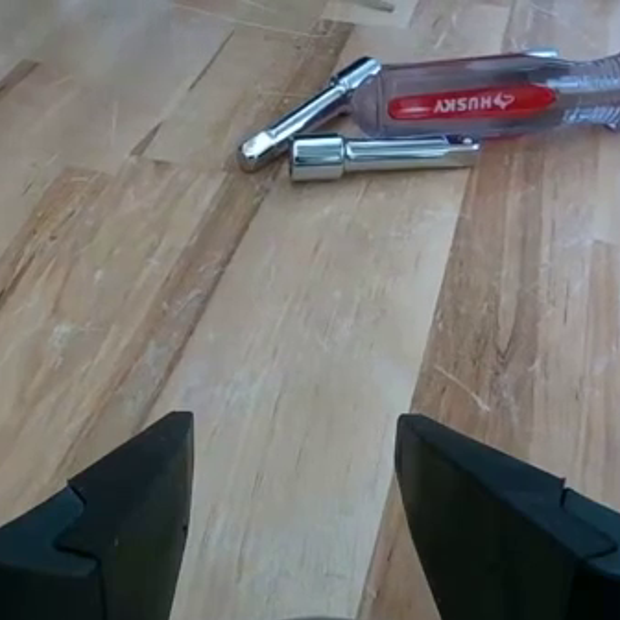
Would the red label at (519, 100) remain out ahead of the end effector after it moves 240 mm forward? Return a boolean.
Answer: False
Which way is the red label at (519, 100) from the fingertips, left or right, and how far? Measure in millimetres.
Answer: Right: 90 mm.
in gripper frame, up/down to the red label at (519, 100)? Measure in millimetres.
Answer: Up: 63 mm.
